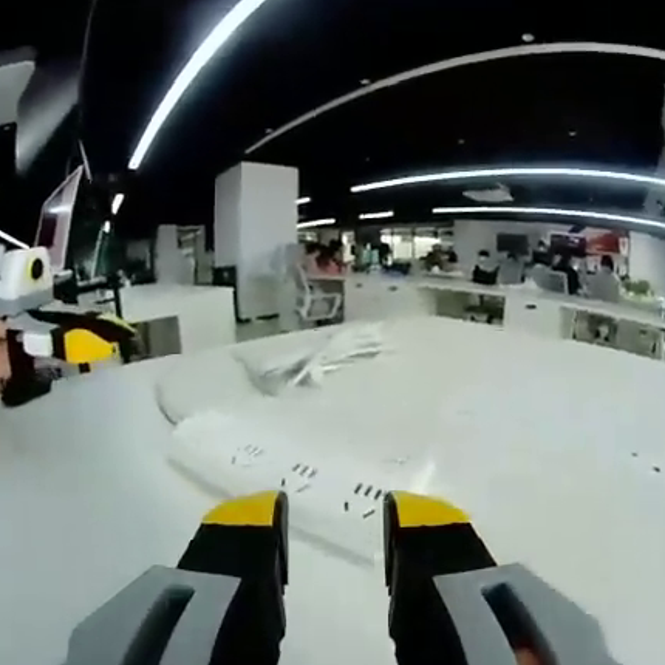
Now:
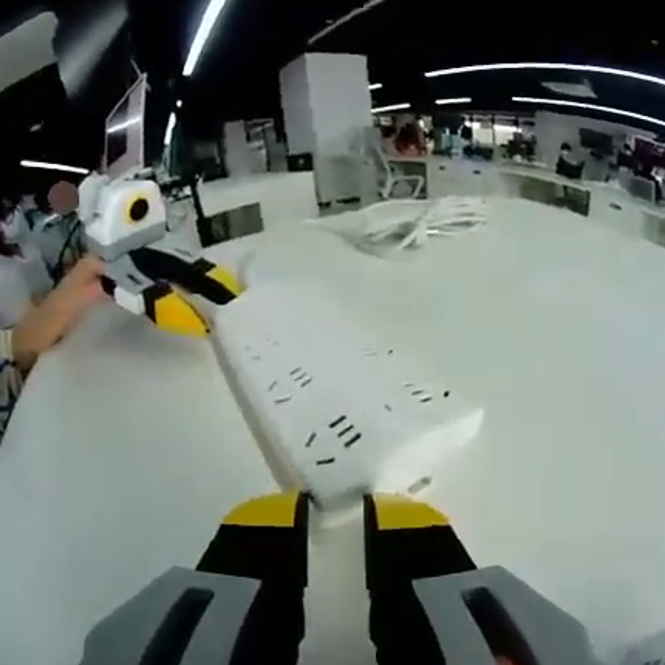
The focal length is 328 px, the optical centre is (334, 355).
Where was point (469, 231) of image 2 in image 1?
[370, 360]
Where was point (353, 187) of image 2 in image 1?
[272, 305]
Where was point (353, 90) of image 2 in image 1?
[281, 204]
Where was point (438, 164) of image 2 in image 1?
[356, 282]
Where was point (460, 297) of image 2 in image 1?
[349, 445]
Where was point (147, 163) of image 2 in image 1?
[72, 260]
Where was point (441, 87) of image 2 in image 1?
[365, 202]
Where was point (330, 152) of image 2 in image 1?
[253, 268]
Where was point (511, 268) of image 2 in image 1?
[411, 402]
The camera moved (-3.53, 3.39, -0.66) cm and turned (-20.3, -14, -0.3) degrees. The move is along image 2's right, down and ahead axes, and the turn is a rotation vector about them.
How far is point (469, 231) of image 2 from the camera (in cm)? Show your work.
Same point in image 1: (370, 360)
Lens distortion: too large to triangulate
Estimated depth ≈ 49.6 cm
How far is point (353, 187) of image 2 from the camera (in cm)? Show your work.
Same point in image 1: (272, 305)
Lens distortion: too large to triangulate
Estimated depth ≈ 406.5 cm
